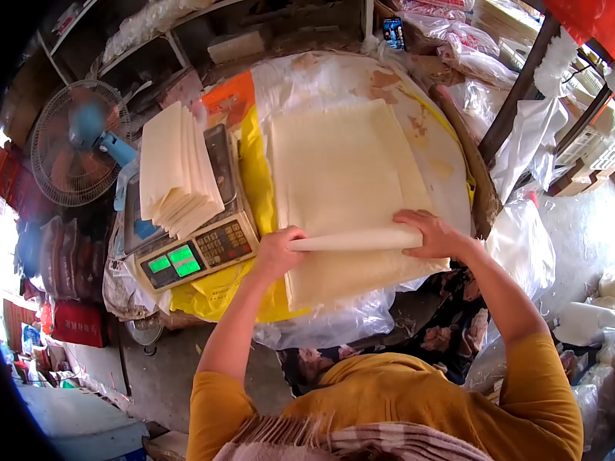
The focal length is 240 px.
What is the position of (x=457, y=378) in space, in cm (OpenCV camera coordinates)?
(34.1, 36.1, 39.6)

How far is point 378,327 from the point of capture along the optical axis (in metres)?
0.481

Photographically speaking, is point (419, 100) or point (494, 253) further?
point (494, 253)

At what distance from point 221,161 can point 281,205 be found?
0.552 feet

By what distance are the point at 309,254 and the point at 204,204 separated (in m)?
0.216

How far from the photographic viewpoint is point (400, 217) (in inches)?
16.75

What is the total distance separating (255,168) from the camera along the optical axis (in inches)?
21.28

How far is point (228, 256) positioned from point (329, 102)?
48.8cm

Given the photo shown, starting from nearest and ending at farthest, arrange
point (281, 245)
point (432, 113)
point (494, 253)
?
point (281, 245), point (432, 113), point (494, 253)

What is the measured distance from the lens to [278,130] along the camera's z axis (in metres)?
0.586

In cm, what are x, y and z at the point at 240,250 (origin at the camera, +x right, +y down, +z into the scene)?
(-14.0, 4.1, 47.8)

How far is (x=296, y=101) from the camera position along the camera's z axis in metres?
0.602

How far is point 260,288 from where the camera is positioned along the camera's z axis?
0.378m

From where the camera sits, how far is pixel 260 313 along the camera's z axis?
0.465 metres

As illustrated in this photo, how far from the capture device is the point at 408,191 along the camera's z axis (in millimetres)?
475

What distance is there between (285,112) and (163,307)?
0.622 metres

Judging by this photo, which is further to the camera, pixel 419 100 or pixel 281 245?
pixel 419 100

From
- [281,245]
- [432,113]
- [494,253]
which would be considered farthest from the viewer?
[494,253]

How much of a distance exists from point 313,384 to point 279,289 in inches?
9.56

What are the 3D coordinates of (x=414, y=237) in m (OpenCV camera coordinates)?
(0.184, 0.012, 0.382)

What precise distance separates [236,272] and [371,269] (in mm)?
280

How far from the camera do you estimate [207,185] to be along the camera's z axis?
0.406 meters
